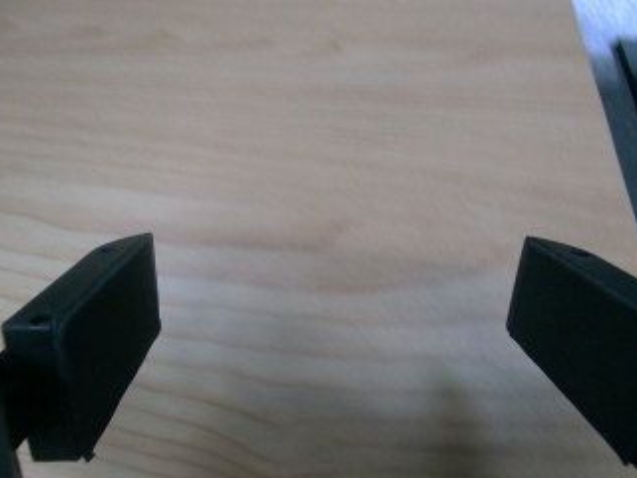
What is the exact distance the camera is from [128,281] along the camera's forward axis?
80 millimetres

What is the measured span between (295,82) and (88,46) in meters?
0.105

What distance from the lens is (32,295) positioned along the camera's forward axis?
0.131 metres

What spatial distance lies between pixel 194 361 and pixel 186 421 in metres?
0.016

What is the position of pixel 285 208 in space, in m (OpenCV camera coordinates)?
(-0.012, -0.011, 0.151)

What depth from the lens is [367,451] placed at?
112mm

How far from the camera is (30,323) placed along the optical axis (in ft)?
0.195

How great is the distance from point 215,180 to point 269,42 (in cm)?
8.5

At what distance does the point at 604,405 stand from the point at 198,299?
10.3 centimetres

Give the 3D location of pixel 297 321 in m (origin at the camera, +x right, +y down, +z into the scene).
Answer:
(-0.007, 0.025, 0.130)

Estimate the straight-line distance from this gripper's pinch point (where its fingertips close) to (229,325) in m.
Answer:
0.038

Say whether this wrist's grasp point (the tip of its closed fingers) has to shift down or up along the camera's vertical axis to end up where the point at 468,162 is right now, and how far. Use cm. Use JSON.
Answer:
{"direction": "up", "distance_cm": 3.5}

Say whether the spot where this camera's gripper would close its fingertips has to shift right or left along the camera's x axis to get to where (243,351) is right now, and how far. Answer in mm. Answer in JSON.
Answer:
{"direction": "left", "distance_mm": 23}

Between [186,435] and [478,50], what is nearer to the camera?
[186,435]

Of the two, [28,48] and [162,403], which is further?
[28,48]

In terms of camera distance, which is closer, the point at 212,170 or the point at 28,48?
the point at 212,170

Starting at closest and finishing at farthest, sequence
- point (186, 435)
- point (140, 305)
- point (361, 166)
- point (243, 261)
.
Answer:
point (140, 305), point (186, 435), point (243, 261), point (361, 166)

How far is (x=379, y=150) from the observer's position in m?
0.165

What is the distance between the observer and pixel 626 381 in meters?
0.071

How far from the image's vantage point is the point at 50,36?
0.205 meters

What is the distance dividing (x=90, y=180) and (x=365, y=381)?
4.76 inches

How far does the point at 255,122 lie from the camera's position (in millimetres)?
172

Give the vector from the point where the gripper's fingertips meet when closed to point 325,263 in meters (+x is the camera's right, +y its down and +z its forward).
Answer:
(0.001, 0.002, 0.027)

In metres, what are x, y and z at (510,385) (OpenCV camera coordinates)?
(0.052, 0.040, 0.121)

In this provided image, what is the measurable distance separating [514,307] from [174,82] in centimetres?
16.2

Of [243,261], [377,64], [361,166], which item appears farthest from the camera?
[377,64]

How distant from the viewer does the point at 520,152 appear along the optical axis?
16.6 cm
